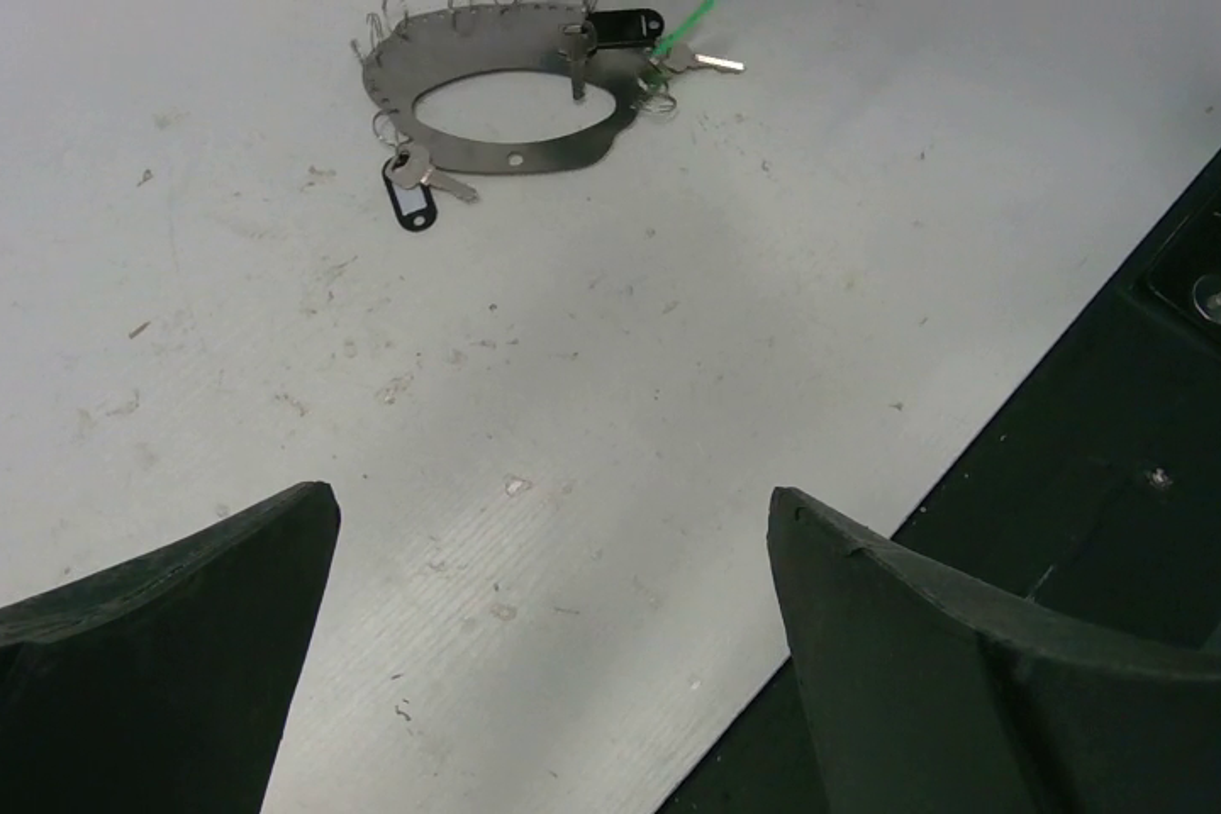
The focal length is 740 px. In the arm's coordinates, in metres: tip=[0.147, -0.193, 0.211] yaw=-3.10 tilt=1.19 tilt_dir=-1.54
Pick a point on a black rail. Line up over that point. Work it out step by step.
Black rail: at (1199, 340)
Spot straight below the gripper: (557, 582)
Error right in the picture ~ 0.332 m
Error up in the picture ~ 0.124 m
Picture right, in the arm's axes = (cos(yaw), sin(yaw)) = (cos(-3.10), sin(-3.10)) = (-0.999, -0.042)
Picture up, in the arm's axes = (-sin(yaw), cos(yaw)) = (0.042, -0.999)
Move = error right * picture right + error up * picture up = 0.332 * (-0.999, -0.042) + 0.124 * (0.042, -0.999) = (-0.326, -0.138) m
Target = tip + move = (0.147, -0.193) + (-0.326, -0.138) = (-0.179, -0.331) m
Length of the move = sqrt((-0.326)**2 + (-0.138)**2) = 0.354 m
Lined up before moving (within 0.02 m)? 0.354 >= 0.02, so no
